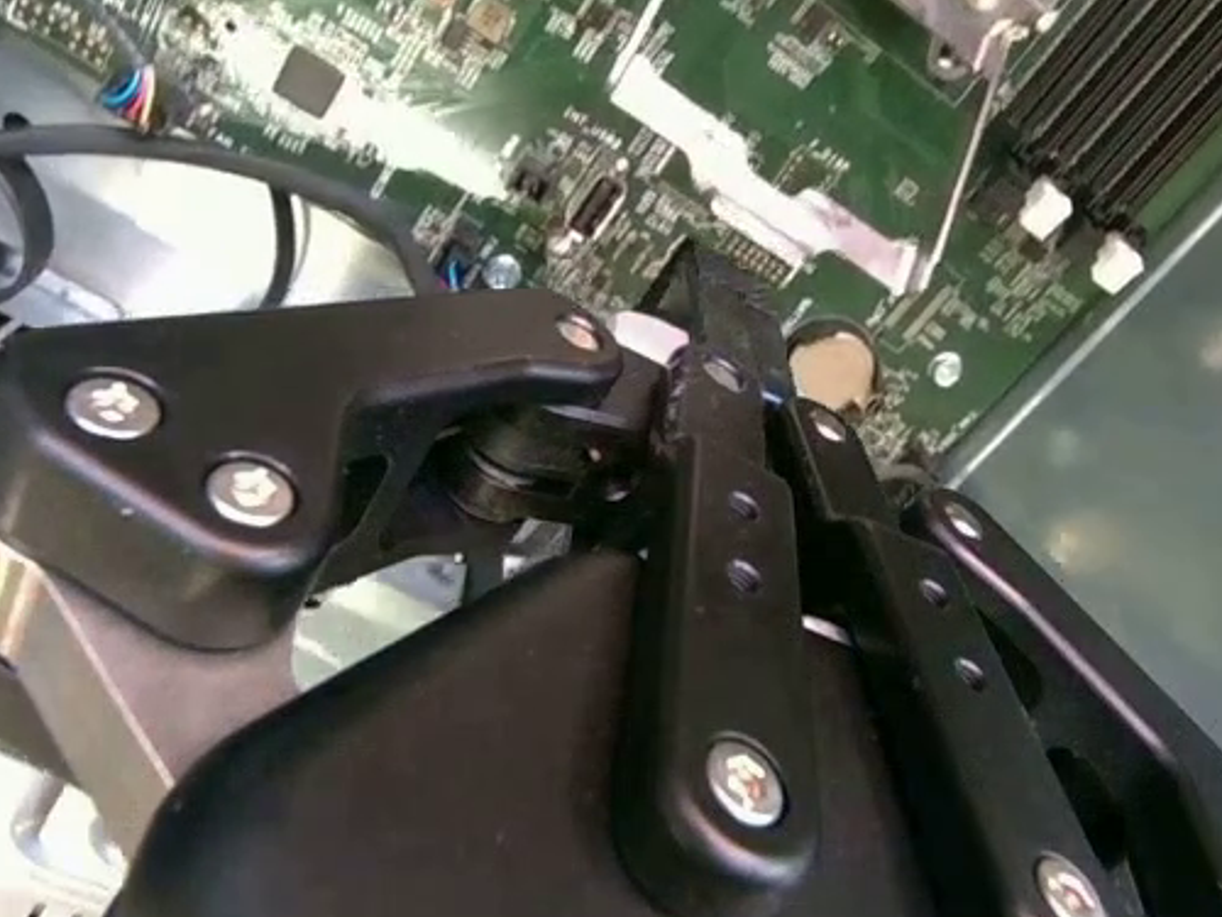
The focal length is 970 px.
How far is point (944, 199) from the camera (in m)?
0.204
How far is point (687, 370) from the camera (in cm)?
12.5
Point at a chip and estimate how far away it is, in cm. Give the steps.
Pixel: (311, 84)
Edges: (281, 66), (334, 97)
Size in the image = sqrt((334 - 281)**2 + (97 - 66)**2) = 61 px
Real size ~ 1.1 cm
Depth = focal length * real size / size in the image = 970 * 1.1 / 61 = 17.5 cm
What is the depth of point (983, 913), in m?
0.066
